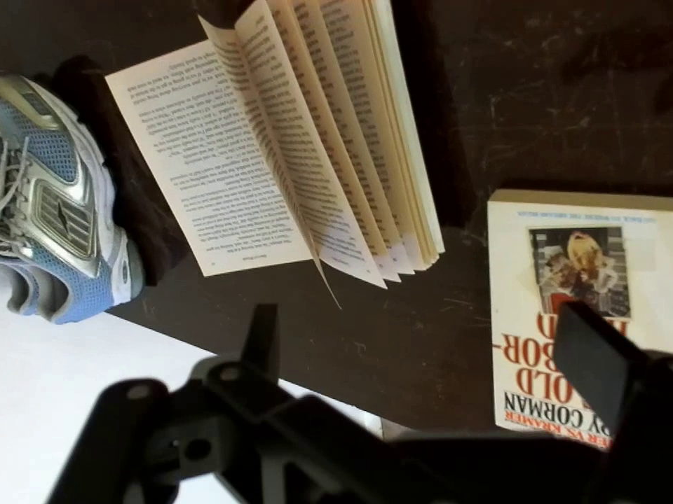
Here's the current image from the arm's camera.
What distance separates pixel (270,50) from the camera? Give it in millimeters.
Somewhere near 290 millimeters.

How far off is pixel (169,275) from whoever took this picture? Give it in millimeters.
Around 594 millimeters.

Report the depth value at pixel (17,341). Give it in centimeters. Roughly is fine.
72 centimeters.

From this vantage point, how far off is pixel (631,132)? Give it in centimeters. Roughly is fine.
Somewhere near 27 centimeters.

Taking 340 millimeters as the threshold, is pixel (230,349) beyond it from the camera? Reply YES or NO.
YES

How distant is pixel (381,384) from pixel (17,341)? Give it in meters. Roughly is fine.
roughly 0.55 meters

